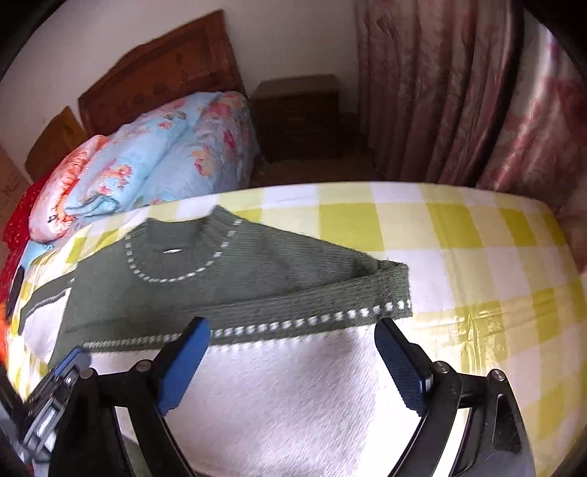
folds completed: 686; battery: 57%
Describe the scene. A grey-green and white garment with light stitching lies on a yellow and white checked surface, with a black gripper with blue pads in front of it. Behind are a bed with a dark wooden headboard and floral bedding, a dark wooden cabinet, and pinkish patterned curtains.
If I'm looking through this camera, how far away is the point at column 247, row 215? Use inches. 8.9
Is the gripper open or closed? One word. Open
Which is farther away in this picture, the point at column 242, row 221 or the point at column 329, row 135? point at column 329, row 135
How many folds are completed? 686 folds
Of the two, the point at column 404, row 259 and the dark bedside cabinet located at column 297, row 117, which is closest to the camera? point at column 404, row 259
Determine the distance from the point at column 418, row 177 to the dark bedside cabinet located at column 297, row 117. Use inches. 30.3
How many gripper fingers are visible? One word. Two
